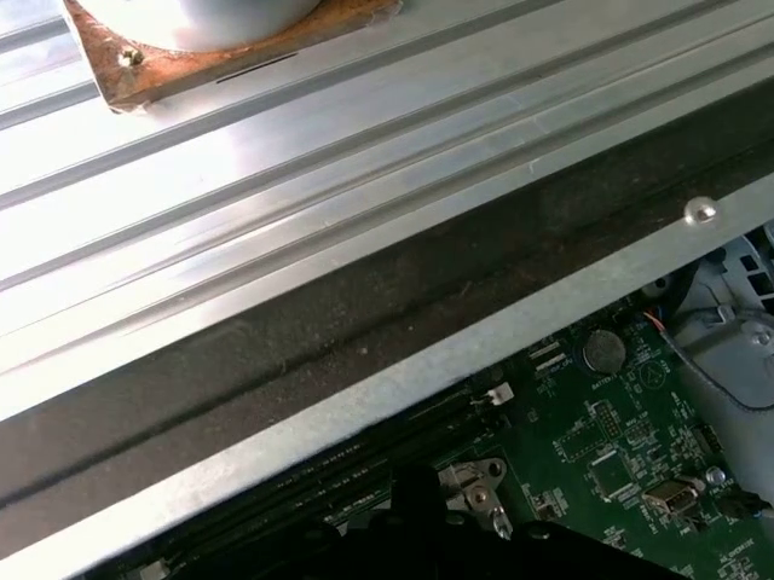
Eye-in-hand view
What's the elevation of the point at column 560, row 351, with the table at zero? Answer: 2.5 centimeters
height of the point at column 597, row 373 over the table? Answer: 2.9 centimeters
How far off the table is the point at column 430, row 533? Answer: 12.3 centimeters
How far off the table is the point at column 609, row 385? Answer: 2.5 centimeters
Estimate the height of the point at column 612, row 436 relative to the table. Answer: 2.6 centimeters
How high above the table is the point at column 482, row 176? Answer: 0.0 centimeters
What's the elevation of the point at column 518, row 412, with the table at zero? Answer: 2.5 centimeters
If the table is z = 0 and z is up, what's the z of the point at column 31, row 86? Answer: 0.0 centimeters
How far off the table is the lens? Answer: 23.1 centimeters
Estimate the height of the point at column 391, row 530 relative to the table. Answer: 12.2 centimeters
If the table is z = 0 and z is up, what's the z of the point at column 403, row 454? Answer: 2.8 centimeters
